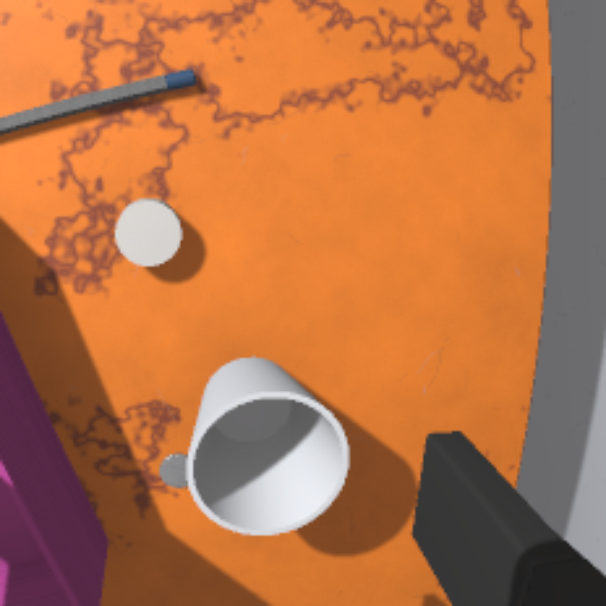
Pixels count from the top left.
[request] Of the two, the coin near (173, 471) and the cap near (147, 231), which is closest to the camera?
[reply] The cap.
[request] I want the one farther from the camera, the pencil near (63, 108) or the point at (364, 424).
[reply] The point at (364, 424).
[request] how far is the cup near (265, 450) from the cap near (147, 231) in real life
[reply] 13.4 cm.
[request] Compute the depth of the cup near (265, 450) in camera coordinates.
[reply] 35.4 cm.
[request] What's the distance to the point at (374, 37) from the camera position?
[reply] 32.5 cm.
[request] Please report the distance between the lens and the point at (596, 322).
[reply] 76.4 cm.
